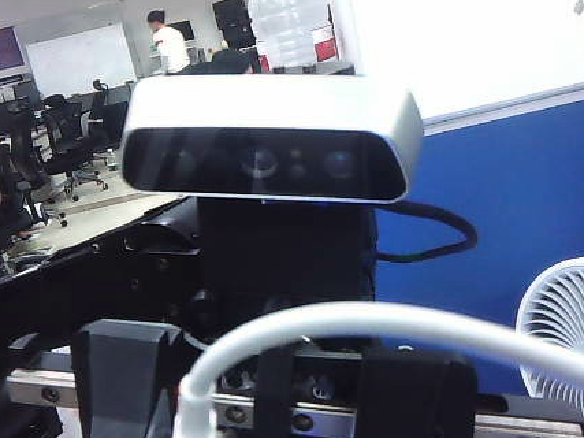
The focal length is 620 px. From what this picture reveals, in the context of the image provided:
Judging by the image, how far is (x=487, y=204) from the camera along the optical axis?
2.260ft

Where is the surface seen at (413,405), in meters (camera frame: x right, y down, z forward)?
(0.031, 0.047, 0.161)

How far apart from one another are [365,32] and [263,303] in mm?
1841

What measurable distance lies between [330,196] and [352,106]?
0.025 meters

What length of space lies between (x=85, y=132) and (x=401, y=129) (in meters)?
5.805

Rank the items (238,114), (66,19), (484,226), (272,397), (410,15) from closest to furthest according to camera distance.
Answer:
(238,114) < (272,397) < (484,226) < (410,15) < (66,19)

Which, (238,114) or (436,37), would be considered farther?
(436,37)

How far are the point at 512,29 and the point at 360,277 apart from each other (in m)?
1.985

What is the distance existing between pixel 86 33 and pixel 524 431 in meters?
6.598

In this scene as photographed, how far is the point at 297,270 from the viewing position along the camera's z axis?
0.190 m

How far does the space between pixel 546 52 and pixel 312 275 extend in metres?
2.027

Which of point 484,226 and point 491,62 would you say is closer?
point 484,226

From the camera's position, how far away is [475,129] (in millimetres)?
668

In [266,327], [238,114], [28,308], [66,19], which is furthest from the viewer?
[66,19]

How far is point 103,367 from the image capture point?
0.172 m

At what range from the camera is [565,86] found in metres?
0.673

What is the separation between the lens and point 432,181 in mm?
679

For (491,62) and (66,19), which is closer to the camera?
(491,62)

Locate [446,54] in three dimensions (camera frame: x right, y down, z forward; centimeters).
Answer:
(47.9, -51.3, 195.5)

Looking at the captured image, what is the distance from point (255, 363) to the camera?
19.8cm

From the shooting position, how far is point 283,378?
0.182m

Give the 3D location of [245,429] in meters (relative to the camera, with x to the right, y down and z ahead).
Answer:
(-0.014, 0.065, 0.194)

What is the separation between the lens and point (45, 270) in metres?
0.340
